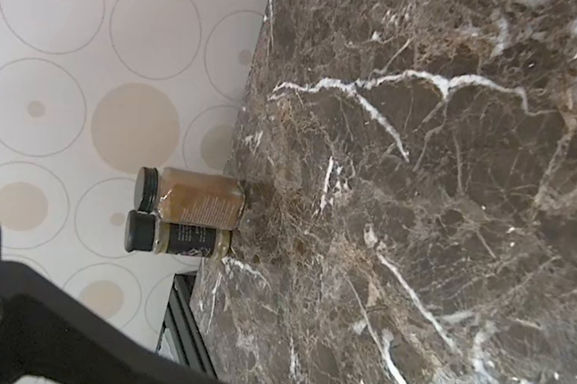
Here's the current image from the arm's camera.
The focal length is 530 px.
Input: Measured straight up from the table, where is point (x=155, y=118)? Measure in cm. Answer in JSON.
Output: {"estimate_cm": 7.3}
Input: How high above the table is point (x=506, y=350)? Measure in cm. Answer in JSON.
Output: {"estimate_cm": 0.0}
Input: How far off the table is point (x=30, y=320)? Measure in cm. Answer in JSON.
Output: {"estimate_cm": 20.9}
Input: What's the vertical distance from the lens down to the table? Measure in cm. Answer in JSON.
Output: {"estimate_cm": 21.6}
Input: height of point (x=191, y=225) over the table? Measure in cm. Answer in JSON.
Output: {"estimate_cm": 4.6}
